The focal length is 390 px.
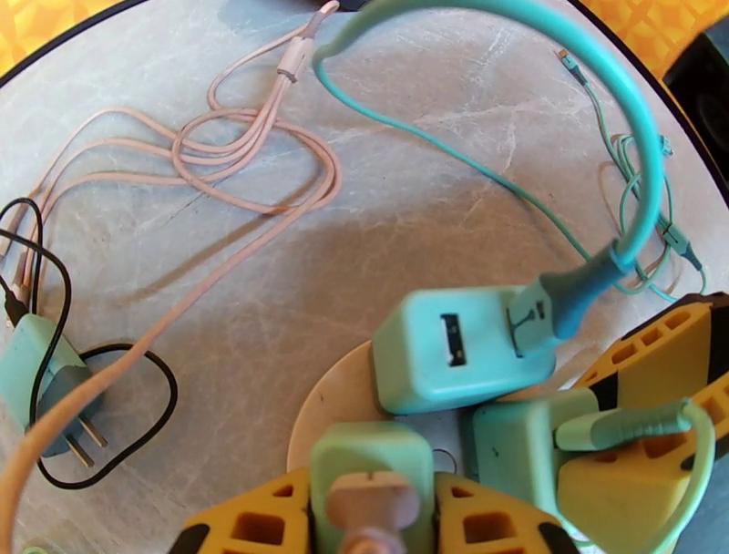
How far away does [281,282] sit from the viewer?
0.514 feet

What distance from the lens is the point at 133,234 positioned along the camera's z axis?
0.492 feet

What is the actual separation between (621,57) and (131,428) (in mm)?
556

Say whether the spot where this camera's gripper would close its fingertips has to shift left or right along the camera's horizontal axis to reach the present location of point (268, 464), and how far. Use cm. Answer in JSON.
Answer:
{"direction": "left", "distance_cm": 4.1}

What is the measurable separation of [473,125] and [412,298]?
16.3 cm

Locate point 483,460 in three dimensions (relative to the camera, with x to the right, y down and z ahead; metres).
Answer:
(0.034, 0.050, 0.103)

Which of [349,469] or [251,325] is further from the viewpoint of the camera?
[251,325]

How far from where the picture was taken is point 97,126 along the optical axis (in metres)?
0.162

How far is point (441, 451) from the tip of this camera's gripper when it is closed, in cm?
3.7

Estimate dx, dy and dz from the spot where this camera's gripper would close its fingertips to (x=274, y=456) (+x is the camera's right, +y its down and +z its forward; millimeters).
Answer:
(-39, 15, 46)

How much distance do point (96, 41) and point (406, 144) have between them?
0.263m

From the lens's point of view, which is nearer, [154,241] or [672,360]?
[672,360]

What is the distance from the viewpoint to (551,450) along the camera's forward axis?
7.9cm

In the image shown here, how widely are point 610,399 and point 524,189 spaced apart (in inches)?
5.32

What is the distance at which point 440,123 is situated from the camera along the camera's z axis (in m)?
0.199

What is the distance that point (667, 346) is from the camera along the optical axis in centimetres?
8.8

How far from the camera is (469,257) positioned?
17.6 cm

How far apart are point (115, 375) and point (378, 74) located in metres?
0.213

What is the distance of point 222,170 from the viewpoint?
0.540 ft

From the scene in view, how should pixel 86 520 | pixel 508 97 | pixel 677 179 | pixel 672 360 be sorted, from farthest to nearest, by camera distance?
pixel 677 179 > pixel 508 97 > pixel 86 520 > pixel 672 360

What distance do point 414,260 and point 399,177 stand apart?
4.4cm

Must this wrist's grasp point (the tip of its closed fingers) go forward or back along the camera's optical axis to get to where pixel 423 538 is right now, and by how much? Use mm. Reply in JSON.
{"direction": "back", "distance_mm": 22}

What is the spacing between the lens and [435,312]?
85mm

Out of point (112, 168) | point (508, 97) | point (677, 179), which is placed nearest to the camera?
point (112, 168)

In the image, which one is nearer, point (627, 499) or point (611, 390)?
point (627, 499)

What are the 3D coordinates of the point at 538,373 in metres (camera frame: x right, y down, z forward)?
(0.040, 0.019, 0.084)

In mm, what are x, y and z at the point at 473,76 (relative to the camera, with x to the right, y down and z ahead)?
(71, -146, 220)
